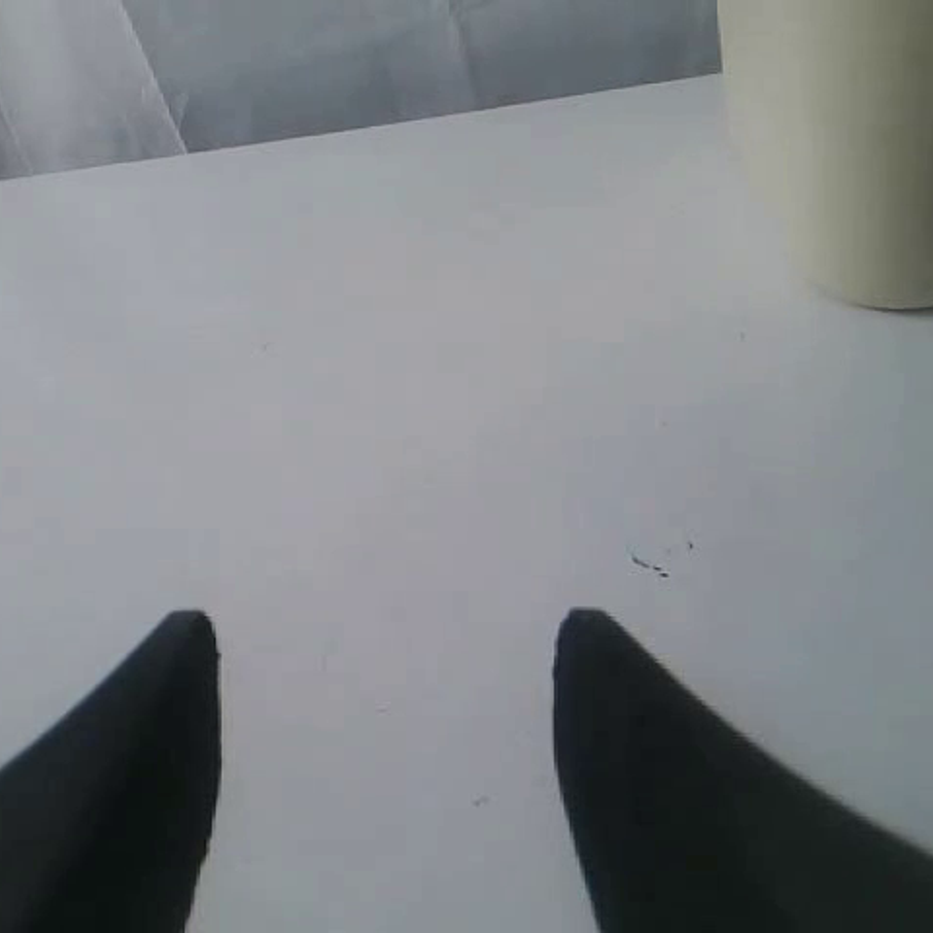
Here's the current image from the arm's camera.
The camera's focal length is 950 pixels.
Question: What is the projected distance from the fingertips to the circle bin at (852, 137) along the approach direction, in cm? Round it.
Answer: about 26 centimetres

Question: Where do I need to move, side to side and up and down, to be pointing at the circle bin at (852, 137), in cm? Round it.
Answer: right by 17 centimetres; up by 5 centimetres

